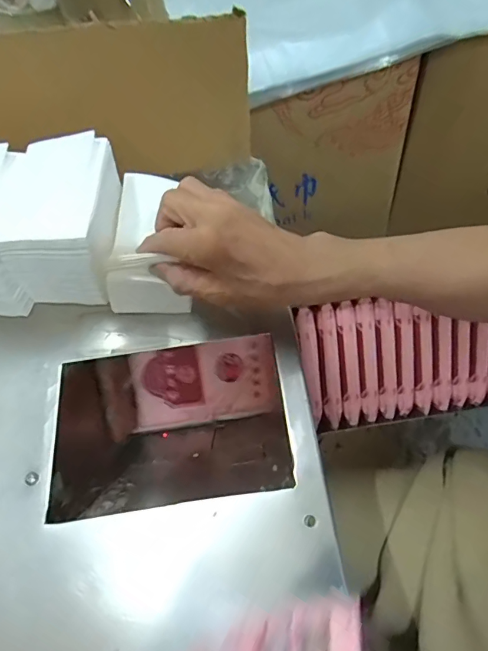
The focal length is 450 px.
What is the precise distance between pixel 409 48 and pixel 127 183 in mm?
326

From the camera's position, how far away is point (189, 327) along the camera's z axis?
1.242 ft

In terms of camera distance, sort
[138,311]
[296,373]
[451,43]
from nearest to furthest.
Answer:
1. [296,373]
2. [138,311]
3. [451,43]

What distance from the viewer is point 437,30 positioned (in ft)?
1.46

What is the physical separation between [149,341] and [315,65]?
1.076 ft

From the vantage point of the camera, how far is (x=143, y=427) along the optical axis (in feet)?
1.65

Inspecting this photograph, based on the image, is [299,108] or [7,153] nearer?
[7,153]

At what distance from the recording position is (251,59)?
1.537 feet

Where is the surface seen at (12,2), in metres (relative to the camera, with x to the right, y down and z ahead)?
(-0.233, -0.325, 0.464)

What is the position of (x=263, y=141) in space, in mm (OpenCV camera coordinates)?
(25, -228, 559)

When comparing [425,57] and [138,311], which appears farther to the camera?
[425,57]

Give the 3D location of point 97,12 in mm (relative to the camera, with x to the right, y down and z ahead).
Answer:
(-135, -289, 423)

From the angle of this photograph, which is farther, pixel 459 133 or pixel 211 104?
pixel 459 133

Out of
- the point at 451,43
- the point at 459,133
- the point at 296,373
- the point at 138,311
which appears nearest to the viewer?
the point at 296,373

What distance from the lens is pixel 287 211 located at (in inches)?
25.39

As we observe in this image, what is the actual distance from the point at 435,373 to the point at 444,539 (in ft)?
0.50

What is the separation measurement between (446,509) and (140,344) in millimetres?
321

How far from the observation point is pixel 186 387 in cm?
48.8

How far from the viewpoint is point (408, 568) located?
1.366 ft

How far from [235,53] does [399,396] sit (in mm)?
328

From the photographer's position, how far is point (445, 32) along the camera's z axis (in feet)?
1.47

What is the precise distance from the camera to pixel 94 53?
0.36m

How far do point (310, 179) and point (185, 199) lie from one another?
12.58 inches
